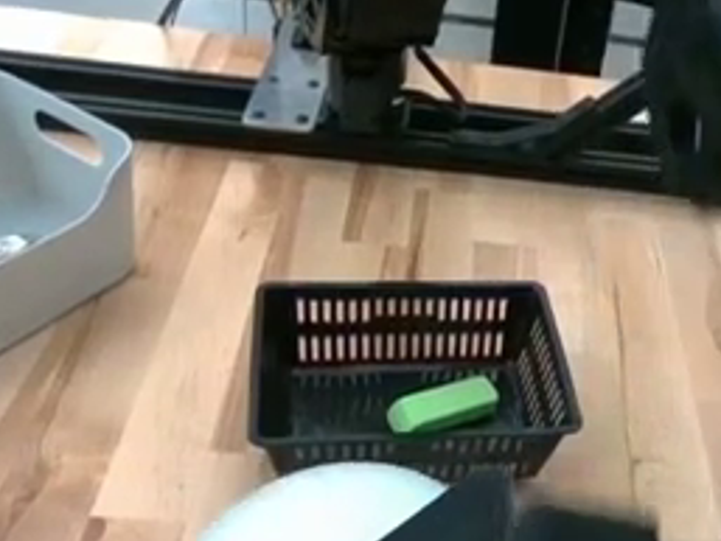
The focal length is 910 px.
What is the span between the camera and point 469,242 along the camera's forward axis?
622 millimetres

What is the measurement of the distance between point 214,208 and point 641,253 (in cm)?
28.9

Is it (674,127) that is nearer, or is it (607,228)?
(674,127)

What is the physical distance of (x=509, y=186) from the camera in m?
0.675

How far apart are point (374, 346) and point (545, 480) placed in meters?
0.123

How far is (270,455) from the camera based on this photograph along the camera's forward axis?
17.12 inches

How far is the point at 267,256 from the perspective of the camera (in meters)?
0.606

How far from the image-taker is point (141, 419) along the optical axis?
0.498 metres

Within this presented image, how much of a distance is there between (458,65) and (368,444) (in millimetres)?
446

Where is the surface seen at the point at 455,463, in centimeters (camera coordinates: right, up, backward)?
(4.7, -9.6, -44.7)

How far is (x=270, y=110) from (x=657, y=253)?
0.300m

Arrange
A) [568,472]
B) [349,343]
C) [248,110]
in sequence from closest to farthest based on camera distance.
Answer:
[568,472], [349,343], [248,110]

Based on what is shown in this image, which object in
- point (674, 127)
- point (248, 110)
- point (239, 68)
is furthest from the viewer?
point (239, 68)

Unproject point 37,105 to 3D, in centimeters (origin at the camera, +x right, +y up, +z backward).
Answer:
(-18.6, 9.7, -60.4)

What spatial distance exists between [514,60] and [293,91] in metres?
0.395

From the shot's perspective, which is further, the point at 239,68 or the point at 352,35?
the point at 239,68

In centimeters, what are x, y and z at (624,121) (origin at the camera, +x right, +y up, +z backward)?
(19.1, 10.9, -64.7)

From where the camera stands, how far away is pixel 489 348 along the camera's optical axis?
0.522 m

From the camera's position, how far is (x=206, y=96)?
736mm

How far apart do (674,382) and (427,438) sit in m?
0.178

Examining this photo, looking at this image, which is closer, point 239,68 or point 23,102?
point 23,102

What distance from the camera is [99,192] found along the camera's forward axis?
590mm

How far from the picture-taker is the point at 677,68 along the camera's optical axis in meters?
0.282
